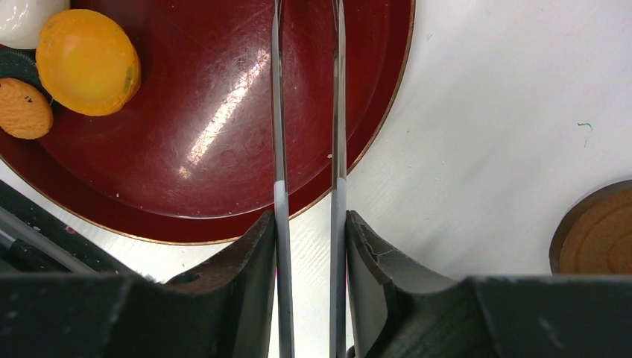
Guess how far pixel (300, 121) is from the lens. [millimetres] 226
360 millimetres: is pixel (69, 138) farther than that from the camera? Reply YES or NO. NO
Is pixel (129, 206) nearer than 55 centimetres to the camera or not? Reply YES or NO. YES
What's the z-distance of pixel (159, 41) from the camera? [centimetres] 21.7
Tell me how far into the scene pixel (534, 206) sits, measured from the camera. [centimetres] 23.6
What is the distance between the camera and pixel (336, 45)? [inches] 8.0
